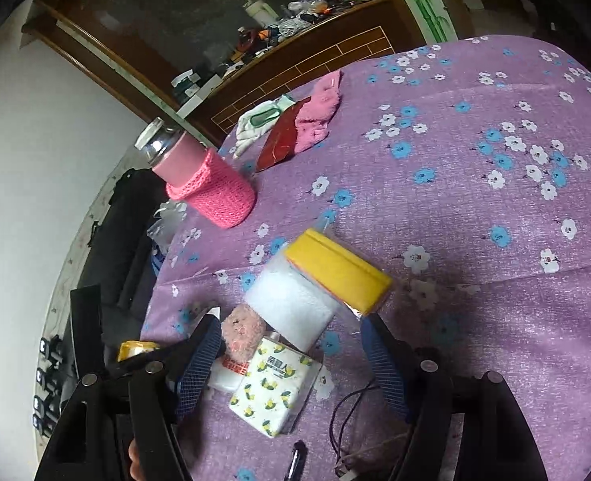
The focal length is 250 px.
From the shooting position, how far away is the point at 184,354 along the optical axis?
3.22 inches

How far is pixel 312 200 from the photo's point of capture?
0.305 metres

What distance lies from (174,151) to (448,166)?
0.319 metres

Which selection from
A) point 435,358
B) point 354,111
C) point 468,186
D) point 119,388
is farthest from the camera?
point 354,111

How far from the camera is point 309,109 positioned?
1.243ft

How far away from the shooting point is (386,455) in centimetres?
11.9

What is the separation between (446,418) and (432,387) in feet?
0.046

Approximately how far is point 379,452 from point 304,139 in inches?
15.66

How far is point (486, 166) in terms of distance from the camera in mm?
189

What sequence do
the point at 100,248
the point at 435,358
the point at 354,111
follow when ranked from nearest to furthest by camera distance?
the point at 435,358, the point at 354,111, the point at 100,248

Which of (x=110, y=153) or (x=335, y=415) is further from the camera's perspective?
(x=110, y=153)

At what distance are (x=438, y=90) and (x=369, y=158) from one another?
0.571 feet

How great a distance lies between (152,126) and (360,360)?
13.61 inches

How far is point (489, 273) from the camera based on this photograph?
0.150 m

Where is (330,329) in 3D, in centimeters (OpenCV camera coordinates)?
(3.0, 7.5, 20.2)

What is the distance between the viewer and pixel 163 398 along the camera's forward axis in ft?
0.202

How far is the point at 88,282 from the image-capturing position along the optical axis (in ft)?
2.936

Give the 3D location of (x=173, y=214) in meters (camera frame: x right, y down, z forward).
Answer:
(-0.528, -0.119, 0.994)

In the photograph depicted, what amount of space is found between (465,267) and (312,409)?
0.552ft

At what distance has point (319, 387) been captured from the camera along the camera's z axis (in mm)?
180

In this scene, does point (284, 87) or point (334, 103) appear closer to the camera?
point (334, 103)

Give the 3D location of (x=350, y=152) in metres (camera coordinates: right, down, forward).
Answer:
(0.072, -0.114, 0.308)

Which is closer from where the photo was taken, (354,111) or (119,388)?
(119,388)
